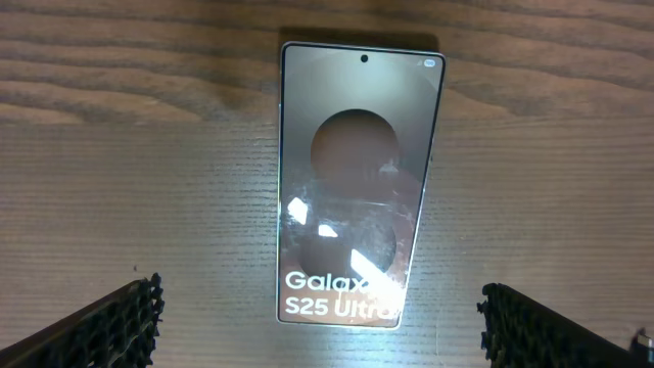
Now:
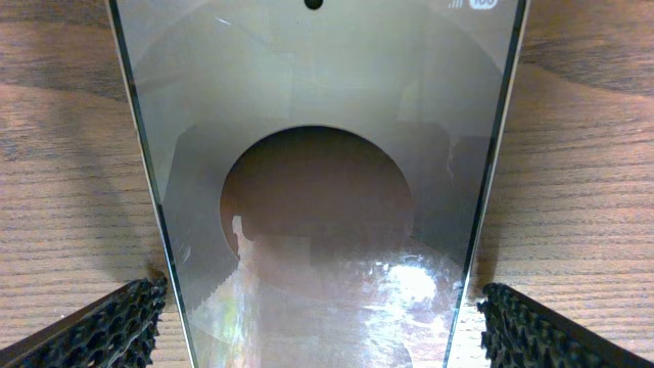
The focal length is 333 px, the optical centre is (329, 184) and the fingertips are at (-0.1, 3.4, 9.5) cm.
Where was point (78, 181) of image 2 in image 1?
[236, 132]
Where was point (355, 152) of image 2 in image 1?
[375, 121]
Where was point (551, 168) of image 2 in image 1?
[463, 138]
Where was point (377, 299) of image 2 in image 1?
[380, 199]
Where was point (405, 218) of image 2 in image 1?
[395, 155]
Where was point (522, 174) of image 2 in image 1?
[449, 141]
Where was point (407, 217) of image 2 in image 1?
[396, 155]
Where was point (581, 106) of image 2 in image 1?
[475, 110]
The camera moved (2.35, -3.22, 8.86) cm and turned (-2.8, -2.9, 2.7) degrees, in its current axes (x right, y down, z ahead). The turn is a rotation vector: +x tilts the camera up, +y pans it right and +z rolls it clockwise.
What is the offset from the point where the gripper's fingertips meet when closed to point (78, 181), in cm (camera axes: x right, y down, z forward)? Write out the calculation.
In image 1: (236, 132)
Lens distortion: small
Corrected for the turn = (236, 132) rotated by (2.8, 2.9, -2.7) degrees = (251, 120)
Disparity in x = 251 - 78 = 173 px
Pixels from centre = 251 - 329 = -78 px
Depth = (focal length × move right - pixels from centre × move ahead) / disparity = (333 × 2.35 - (-78) × 8.86) / 173 = (782.55 - (-691.08)) / 173 = 1473.63 / 173 = 8.5 cm
Right of the camera = (x - centre x) × depth / focal length = (78 - 329) × 8.5 / 333 = -6.4 cm
Down from the camera = (y - centre y) × depth / focal length = (181 - 184) × 8.5 / 333 = -0.1 cm
From the fingertips = (right, down, depth) - fingertips = (-6.4, -0.1, 8.5) - (-0.1, 3.4, 9.5) = (-6.3, -3.5, -1.0) cm
Between the fingers? no
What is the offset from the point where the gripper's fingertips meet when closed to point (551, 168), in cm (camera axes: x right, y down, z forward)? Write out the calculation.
In image 1: (463, 138)
Lens distortion: small
Corrected for the turn = (463, 138) rotated by (2.8, 2.9, -2.7) degrees = (481, 113)
Disparity in x = 481 - 551 = -70 px
Pixels from centre = 481 - 329 = 152 px
Depth = (focal length × move right - pixels from centre × move ahead) / disparity = (333 × 2.35 - 152 × 8.86) / (-70) = (782.55 - 1346.72) / (-70) = -564.17 / (-70) = 8.1 cm
Right of the camera = (x - centre x) × depth / focal length = (551 - 329) × 8.1 / 333 = 5.4 cm
Down from the camera = (y - centre y) × depth / focal length = (168 - 184) × 8.1 / 333 = -0.4 cm
From the fingertips = (right, down, depth) - fingertips = (5.4, -0.4, 8.1) - (-0.1, 3.4, 9.5) = (5.5, -3.8, -1.4) cm
Between the fingers? no
